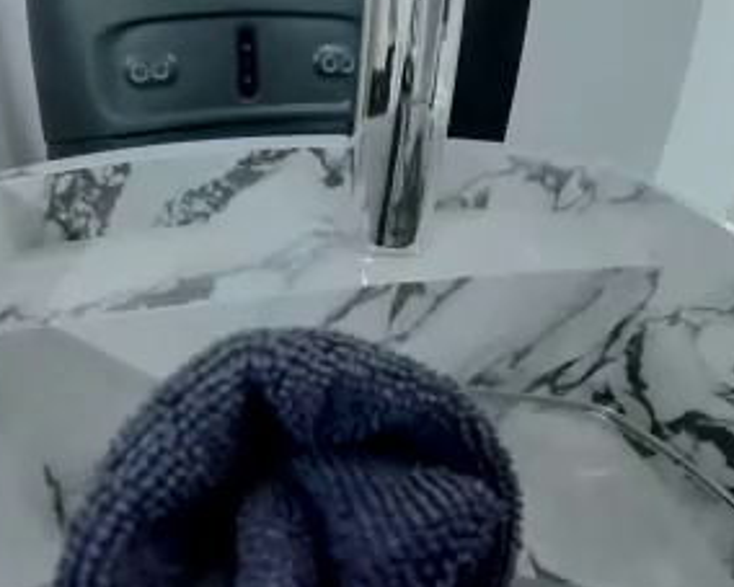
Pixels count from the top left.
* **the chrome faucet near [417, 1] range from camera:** 14 centimetres.
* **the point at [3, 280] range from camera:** 13 centimetres.
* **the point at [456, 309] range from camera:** 19 centimetres.
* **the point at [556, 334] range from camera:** 24 centimetres.
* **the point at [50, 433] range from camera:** 14 centimetres.
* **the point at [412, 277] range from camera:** 17 centimetres.
